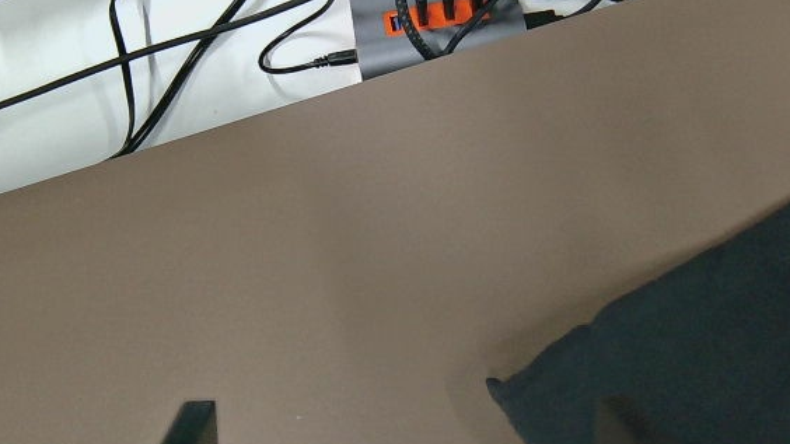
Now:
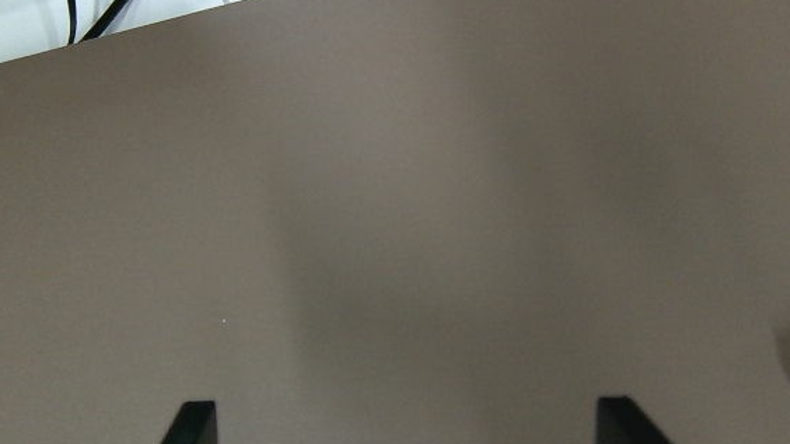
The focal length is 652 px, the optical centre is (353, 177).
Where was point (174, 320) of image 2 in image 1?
[250, 418]
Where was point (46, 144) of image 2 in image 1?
[121, 248]
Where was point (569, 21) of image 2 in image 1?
[611, 114]
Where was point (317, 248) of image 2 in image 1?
[380, 346]
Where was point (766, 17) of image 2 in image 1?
out of view
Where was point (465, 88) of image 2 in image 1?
[513, 184]
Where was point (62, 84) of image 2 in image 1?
[132, 189]
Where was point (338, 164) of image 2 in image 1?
[395, 262]
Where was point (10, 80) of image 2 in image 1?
[84, 186]
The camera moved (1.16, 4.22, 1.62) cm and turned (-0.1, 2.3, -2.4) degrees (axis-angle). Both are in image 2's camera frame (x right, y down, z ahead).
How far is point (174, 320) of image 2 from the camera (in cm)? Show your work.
Match in image 1: (250, 418)
Lens distortion: small
Corrected for the turn = (250, 418) rotated by (0.1, -2.3, 2.4) degrees = (213, 413)
Disparity in y = 413 - 320 = 93 px
Pixels from centre = 413 - 177 = 236 px
Depth = (focal length * move down - pixels from centre * move ahead) / disparity = (652 * 4.22 - 236 * 1.62) / 93 = (2751.44 - 382.32) / 93 = 2369.12 / 93 = 25.5 cm
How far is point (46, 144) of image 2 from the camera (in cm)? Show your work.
Match in image 1: (121, 248)
Lens distortion: small
Corrected for the turn = (121, 248) rotated by (0.1, -2.3, 2.4) degrees = (88, 237)
Disparity in y = 237 - 144 = 93 px
Pixels from centre = 237 - 177 = 60 px
Depth = (focal length * move down - pixels from centre * move ahead) / disparity = (652 * 4.22 - 60 * 1.62) / 93 = (2751.44 - 97.2) / 93 = 2654.24 / 93 = 28.5 cm
